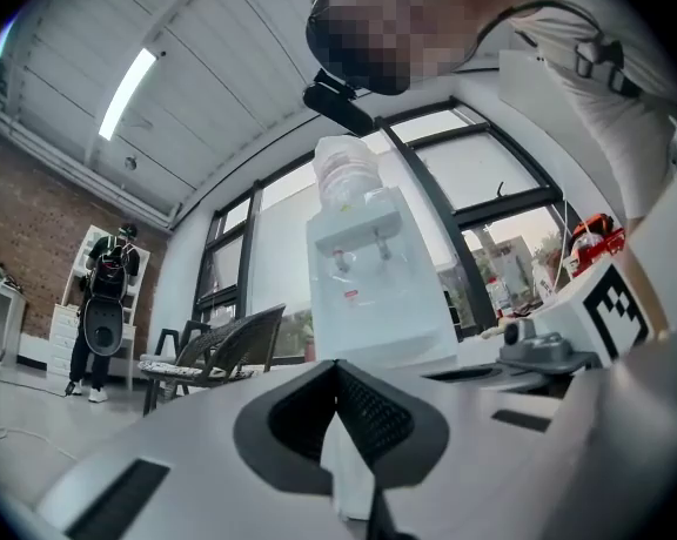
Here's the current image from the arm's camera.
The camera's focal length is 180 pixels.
- Give me the difference in range between the spot at pixel (240, 129) and the spot at pixel (413, 206), the first being farther.
- 0.49 metres
- quick q: the spot at pixel (199, 198) farther from cam than the spot at pixel (179, 268)? Yes or no?
- yes
- the depth at the dispenser? It may not be in the frame, in which case answer none.
- 0.42 metres
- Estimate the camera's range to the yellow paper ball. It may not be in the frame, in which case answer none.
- none
